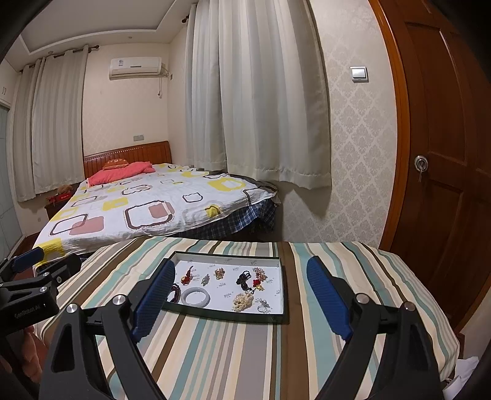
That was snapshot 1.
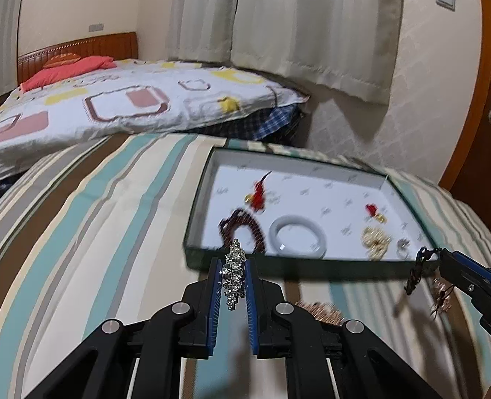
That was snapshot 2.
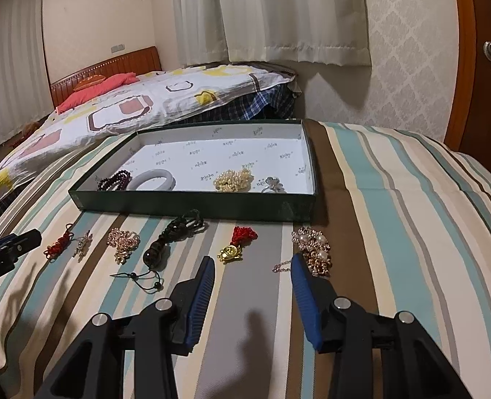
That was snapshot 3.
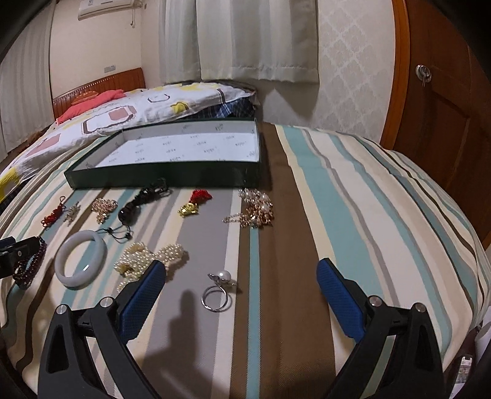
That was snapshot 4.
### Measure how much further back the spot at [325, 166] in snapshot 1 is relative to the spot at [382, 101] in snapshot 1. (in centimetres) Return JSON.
{"value_cm": 33.2}

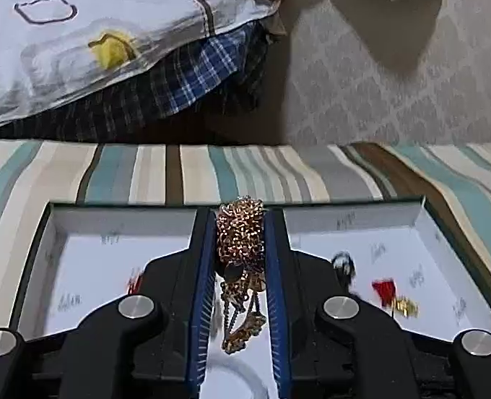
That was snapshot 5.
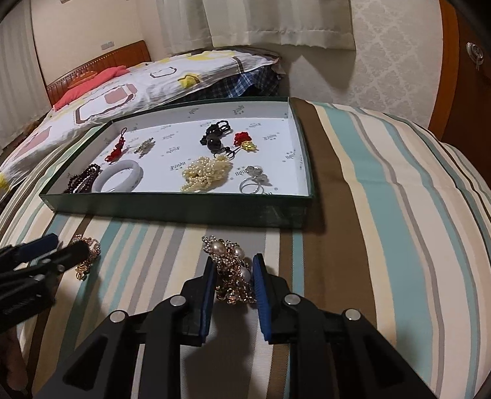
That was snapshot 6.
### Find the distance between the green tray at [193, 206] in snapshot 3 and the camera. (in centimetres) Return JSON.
{"value_cm": 22.2}

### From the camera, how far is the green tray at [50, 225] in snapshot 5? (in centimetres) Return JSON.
{"value_cm": 33.3}

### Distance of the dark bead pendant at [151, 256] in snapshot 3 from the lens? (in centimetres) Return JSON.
{"value_cm": 18.2}

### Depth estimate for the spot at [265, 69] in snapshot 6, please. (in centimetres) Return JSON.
{"value_cm": 78.2}

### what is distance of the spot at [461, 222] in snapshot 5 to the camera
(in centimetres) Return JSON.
{"value_cm": 41.2}

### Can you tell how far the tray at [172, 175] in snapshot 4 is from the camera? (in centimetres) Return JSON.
{"value_cm": 21.5}

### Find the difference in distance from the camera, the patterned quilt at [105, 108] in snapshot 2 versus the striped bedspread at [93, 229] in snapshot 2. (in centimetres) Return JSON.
{"value_cm": 29.6}

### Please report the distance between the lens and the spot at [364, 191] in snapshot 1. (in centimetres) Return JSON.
{"value_cm": 76.7}

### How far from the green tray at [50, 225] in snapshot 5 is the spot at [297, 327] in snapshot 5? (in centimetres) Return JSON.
{"value_cm": 30.2}

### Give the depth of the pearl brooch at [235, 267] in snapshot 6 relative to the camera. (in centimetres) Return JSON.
{"value_cm": 10.7}

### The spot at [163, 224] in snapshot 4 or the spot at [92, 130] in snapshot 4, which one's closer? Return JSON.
{"value": "spot at [163, 224] in snapshot 4"}

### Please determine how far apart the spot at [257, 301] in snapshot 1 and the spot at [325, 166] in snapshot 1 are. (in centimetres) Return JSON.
{"value_cm": 75.8}

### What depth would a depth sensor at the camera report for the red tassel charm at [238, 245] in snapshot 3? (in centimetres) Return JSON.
{"value_cm": 19.7}

